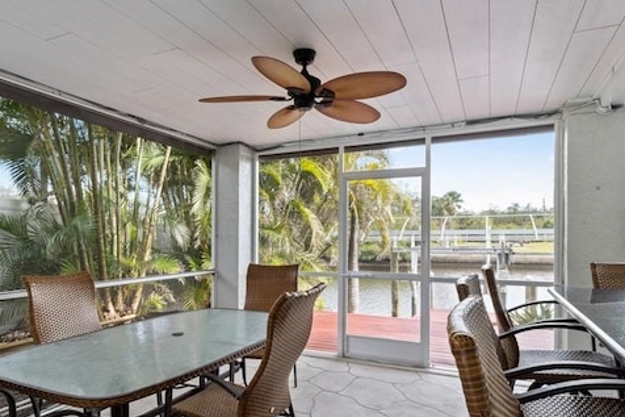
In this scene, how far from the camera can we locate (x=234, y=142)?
4.47 meters

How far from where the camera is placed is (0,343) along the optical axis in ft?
8.51

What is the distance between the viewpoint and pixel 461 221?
3766 mm

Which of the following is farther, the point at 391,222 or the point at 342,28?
the point at 391,222

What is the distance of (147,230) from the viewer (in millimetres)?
3880

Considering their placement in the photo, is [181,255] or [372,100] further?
[181,255]

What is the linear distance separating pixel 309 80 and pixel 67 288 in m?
1.97

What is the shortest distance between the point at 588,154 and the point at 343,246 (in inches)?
91.9

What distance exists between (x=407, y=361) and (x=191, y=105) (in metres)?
3.13

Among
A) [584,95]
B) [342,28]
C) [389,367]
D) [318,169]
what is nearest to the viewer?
[342,28]

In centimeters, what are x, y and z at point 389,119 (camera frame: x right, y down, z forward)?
(71, -82, 361)

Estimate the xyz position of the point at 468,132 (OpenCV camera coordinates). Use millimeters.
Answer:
(1508, -728, 3772)

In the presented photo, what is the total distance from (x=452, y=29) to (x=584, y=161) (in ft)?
6.11

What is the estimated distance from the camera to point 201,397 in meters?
1.94

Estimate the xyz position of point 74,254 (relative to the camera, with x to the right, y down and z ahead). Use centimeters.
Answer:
(-198, 39, 312)

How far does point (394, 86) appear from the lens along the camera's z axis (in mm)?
1985

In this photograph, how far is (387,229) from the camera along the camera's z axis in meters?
4.06

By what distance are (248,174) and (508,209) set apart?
9.36 feet

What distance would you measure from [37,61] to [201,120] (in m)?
1.39

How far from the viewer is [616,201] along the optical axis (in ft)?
9.92

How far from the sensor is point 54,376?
1501 millimetres

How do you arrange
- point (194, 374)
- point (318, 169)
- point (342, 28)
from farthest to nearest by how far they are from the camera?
point (318, 169)
point (342, 28)
point (194, 374)

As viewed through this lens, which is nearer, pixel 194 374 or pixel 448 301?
pixel 194 374
